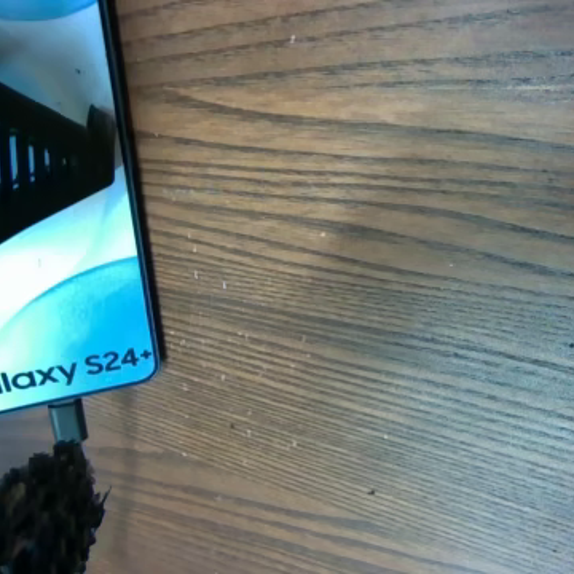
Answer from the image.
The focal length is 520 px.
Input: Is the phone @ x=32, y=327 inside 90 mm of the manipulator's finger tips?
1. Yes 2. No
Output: 2
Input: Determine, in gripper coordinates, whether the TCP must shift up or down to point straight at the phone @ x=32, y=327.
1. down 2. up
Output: 1
